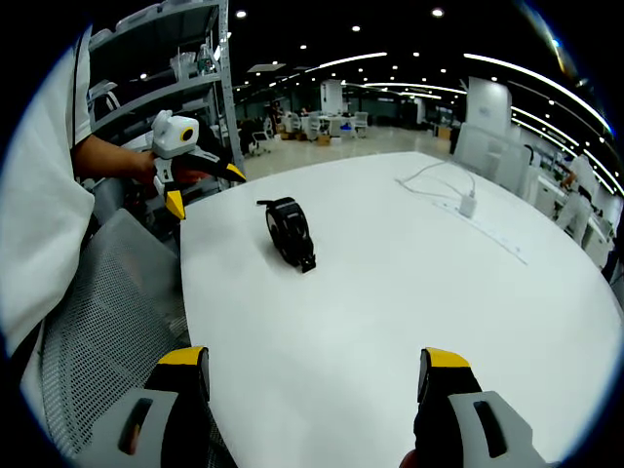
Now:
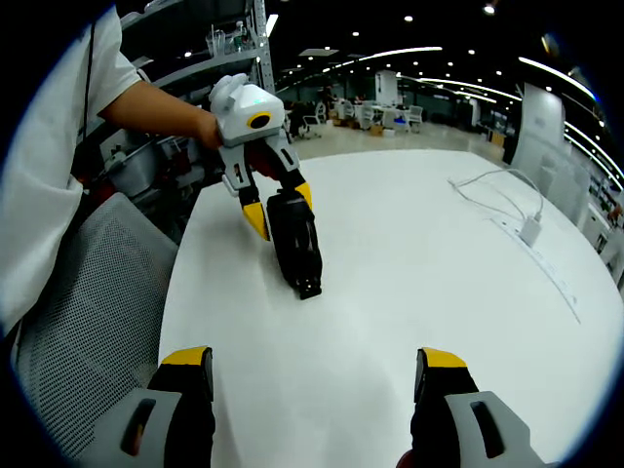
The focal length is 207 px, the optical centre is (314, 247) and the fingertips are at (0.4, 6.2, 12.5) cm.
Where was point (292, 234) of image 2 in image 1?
[295, 224]
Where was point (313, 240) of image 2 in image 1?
[306, 229]
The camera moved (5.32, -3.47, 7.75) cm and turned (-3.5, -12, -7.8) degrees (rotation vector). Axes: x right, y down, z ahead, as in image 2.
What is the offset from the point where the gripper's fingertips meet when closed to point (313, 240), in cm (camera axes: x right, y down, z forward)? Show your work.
In image 1: (306, 229)
Lens distortion: small
Without the rotation = (306, 229) rotated by (3.5, 12, 7.8) degrees = (353, 218)
Disparity in x = 353 − 313 = 40 px
Pixels from centre = 353 − 314 = 39 px
Depth = (focal length × move right − pixels from centre × move ahead) ÷ disparity = (207 × 5.32 − 39 × 7.75) ÷ 40 = (1101.24 − 302.25) ÷ 40 = 798.99 ÷ 40 = 20.0 cm
Right of the camera = (x − centre x) × depth ÷ focal length = (313 − 314) × 20.0 ÷ 207 = -0.1 cm
Down from the camera = (y − centre y) × depth ÷ focal length = (240 − 247) × 20.0 ÷ 207 = -0.7 cm
Offset = (right, down, depth) − fingertips = (-0.1, -0.7, 20.0) − (0.4, 6.2, 12.5) = (-0.5, -6.9, 7.5) cm
Between the fingers? no
